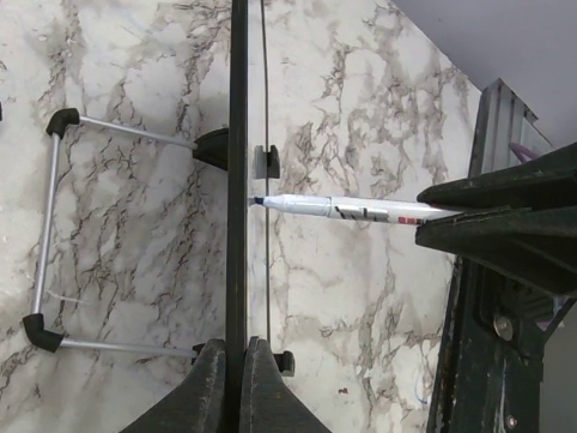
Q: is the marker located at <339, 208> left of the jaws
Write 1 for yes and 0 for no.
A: 0
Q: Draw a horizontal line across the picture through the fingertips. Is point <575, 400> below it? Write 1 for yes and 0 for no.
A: 1
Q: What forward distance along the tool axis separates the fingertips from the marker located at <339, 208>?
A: 9.0 cm
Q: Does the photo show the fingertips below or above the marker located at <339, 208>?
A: below
